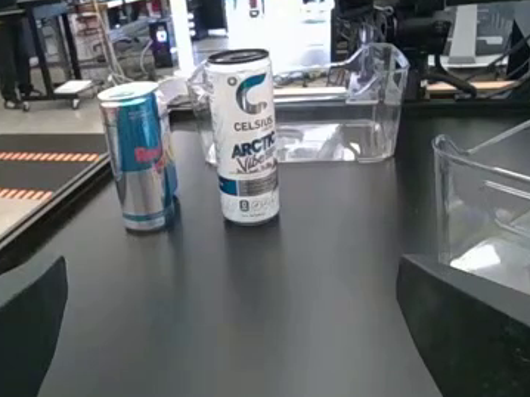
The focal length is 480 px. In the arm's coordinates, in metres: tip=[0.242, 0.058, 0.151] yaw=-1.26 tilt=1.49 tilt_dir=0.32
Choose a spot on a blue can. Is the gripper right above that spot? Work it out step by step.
Blue can: at (139, 157)
Spot straight below the gripper: below the picture
Error right in the picture ≈ -0.077 m
Error up in the picture ≈ 0.327 m
Picture right, in the arm's axes = (cos(yaw), sin(yaw)) = (cos(-1.26), sin(-1.26)) = (0.306, -0.952)
Picture up, in the arm's axes = (-sin(yaw), cos(yaw)) = (0.952, 0.306)
Move = error right * picture right + error up * picture up = -0.077 * (0.306, -0.952) + 0.327 * (0.952, 0.306) = (0.288, 0.173) m
New position = tip + move = (0.242, 0.058) + (0.288, 0.173) = (0.530, 0.231) m
Length of the move = sqrt(0.288^2 + 0.173^2) = 0.336 m
Lined up (within 0.02 m)? 0.336 >= 0.02, so no
